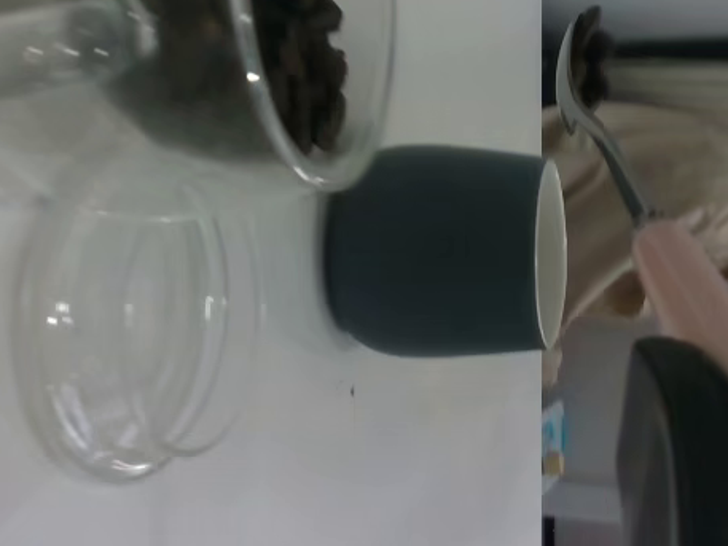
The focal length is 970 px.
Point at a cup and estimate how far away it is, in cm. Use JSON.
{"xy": [446, 249], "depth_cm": 37.9}
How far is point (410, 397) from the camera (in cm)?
52.0
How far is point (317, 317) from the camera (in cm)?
40.0
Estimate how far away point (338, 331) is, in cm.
42.1
